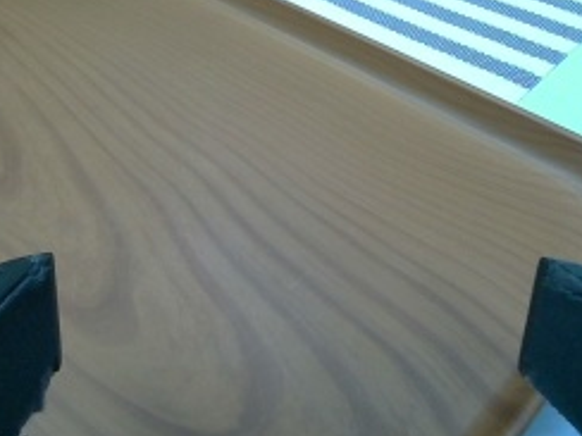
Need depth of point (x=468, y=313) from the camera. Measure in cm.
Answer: About 14.9 centimetres from the camera.
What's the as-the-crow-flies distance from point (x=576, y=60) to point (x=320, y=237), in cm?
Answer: About 15.1 centimetres, straight-line.
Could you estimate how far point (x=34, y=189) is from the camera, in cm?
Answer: Estimated at 17.7 centimetres.
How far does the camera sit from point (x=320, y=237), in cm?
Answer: Close to 16.6 centimetres.
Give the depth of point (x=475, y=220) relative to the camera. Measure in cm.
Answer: 17.2 centimetres, roughly.
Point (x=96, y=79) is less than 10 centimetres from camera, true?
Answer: no
